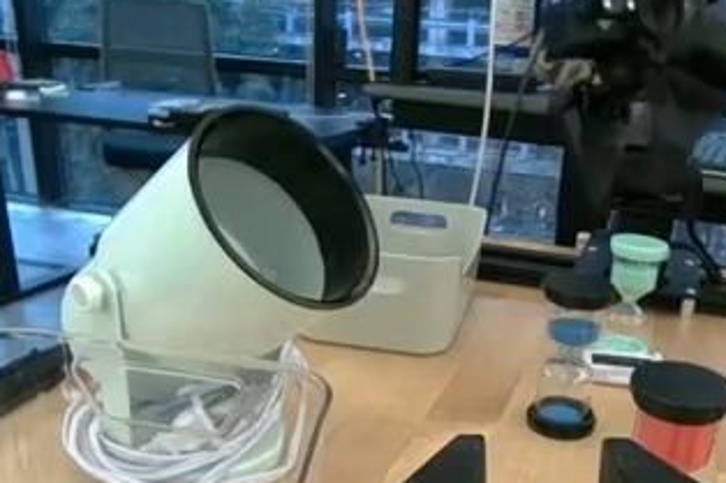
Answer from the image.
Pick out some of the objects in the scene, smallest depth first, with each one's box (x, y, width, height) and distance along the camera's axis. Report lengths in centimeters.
- white cylindrical bin: [62, 106, 317, 250], 41.1 cm
- white plastic bin: [305, 196, 181, 158], 57.1 cm

